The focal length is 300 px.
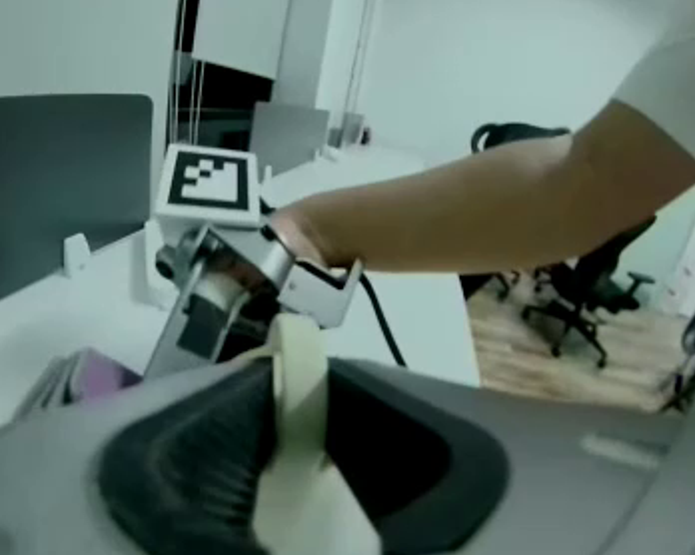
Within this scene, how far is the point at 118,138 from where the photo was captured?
32.3 cm

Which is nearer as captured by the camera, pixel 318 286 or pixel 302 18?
pixel 318 286

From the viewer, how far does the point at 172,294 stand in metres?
0.352

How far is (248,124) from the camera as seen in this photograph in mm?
1280

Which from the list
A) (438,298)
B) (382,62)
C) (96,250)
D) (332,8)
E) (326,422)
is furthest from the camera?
(382,62)

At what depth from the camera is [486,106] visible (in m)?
2.324

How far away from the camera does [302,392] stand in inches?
4.21

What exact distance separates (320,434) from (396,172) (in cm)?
162.0

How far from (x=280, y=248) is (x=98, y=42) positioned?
2.024ft

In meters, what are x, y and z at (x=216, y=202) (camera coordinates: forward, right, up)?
(0.162, -0.077, 0.043)

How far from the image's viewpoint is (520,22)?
6.295 ft

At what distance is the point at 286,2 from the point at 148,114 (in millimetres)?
1235

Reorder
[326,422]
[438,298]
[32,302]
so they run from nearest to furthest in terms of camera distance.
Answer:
[326,422] < [32,302] < [438,298]

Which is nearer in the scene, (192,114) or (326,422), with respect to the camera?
(326,422)

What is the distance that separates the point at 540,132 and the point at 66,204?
1044 mm

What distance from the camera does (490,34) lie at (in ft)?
6.593

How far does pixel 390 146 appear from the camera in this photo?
2.598 metres

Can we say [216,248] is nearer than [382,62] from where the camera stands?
Yes

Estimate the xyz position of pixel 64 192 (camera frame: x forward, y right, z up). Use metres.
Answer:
(0.275, -0.366, 0.096)

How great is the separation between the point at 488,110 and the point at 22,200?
117.99 inches

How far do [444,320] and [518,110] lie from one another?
8.835ft

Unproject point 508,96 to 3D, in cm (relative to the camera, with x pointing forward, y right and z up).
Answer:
(225.4, 147.5, 148.1)

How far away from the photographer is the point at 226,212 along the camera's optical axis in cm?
16.2
